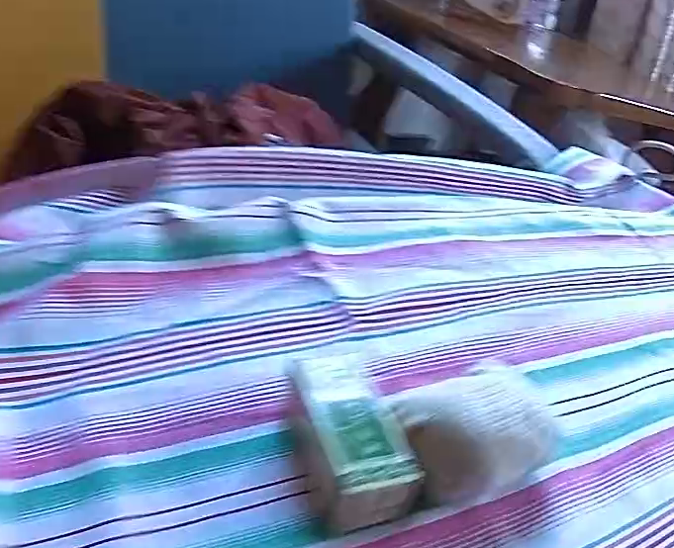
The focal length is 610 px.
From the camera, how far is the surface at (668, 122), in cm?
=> Approximately 98.4 cm.
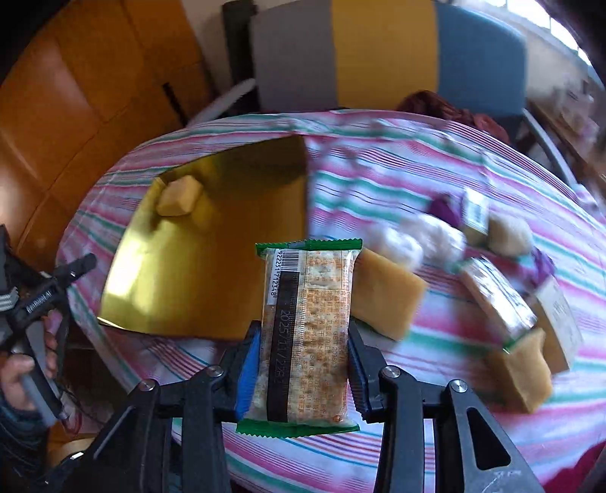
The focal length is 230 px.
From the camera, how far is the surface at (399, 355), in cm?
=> Approximately 19.1 cm.
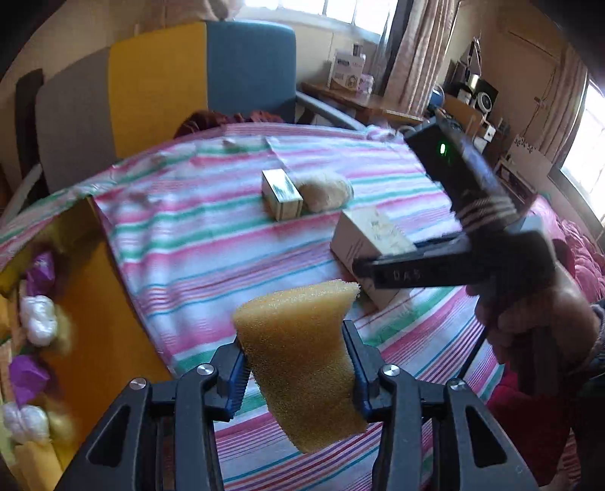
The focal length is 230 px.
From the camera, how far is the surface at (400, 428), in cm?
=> Approximately 4.6 cm.
